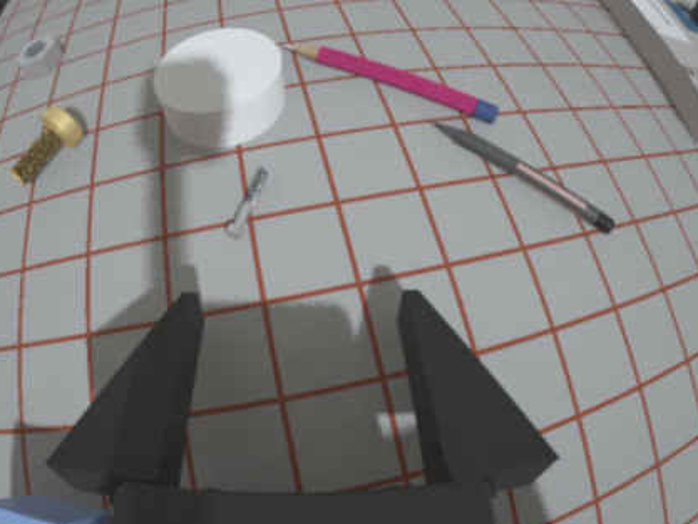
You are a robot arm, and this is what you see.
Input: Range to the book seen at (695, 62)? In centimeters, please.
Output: 20.0cm.
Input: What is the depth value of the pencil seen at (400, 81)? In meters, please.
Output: 0.182m.
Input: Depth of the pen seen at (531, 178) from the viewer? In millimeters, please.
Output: 167mm.
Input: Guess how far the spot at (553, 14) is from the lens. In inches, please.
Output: 9.2in.
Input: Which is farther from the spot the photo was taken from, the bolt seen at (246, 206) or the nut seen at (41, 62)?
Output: The nut.
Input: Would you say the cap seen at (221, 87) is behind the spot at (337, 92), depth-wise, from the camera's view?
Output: No.
